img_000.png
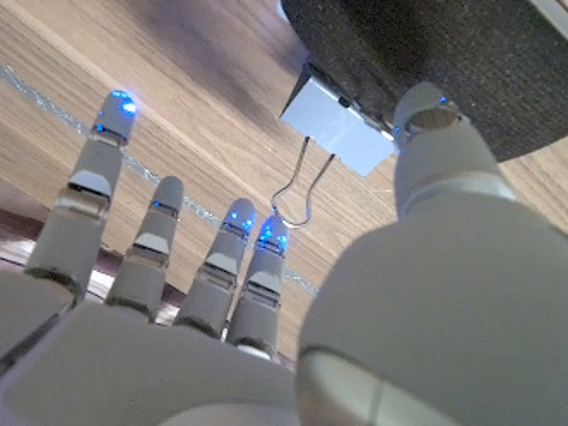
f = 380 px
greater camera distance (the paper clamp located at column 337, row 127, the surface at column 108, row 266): The surface at column 108, row 266.
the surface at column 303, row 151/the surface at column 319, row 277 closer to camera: The surface at column 303, row 151.
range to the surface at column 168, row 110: 25 centimetres.
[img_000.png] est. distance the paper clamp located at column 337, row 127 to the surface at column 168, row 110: 13 centimetres.
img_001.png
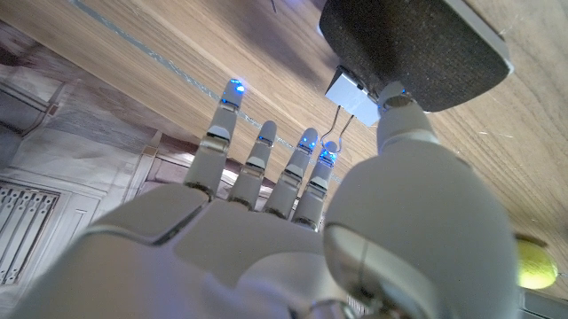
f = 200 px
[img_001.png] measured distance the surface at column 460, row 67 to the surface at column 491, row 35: 2 centimetres.
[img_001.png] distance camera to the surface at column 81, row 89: 42 centimetres.
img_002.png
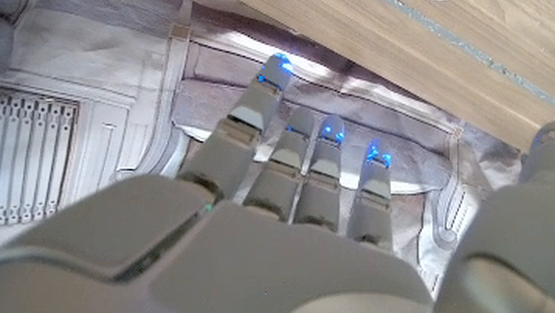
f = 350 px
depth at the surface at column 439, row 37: 38 centimetres.
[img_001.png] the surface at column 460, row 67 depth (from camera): 11 centimetres.
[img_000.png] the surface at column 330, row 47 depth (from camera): 15 centimetres.
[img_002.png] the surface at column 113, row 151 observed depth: 57 centimetres.
